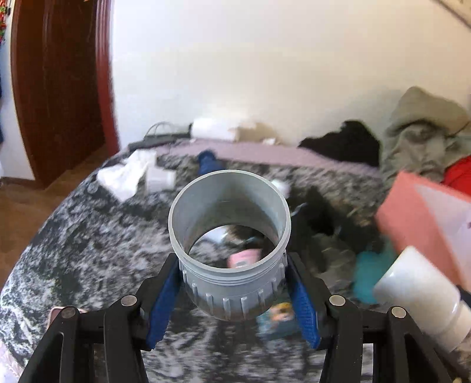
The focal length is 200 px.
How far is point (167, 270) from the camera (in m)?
0.09
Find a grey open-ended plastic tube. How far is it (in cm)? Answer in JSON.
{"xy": [230, 236], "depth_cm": 34.0}
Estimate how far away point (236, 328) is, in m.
0.22
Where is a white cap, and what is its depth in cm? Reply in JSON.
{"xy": [160, 178], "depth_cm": 42.2}
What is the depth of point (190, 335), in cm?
20.5
